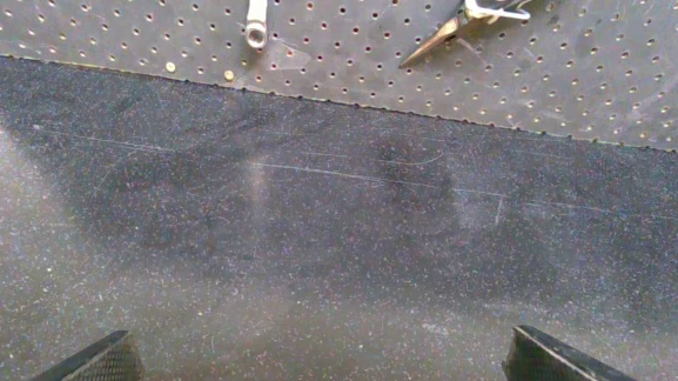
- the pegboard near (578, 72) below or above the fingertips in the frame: Above.
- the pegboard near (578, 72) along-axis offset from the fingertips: 28.2 cm.
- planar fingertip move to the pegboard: 20.6 cm to the right; 3.8 cm up.
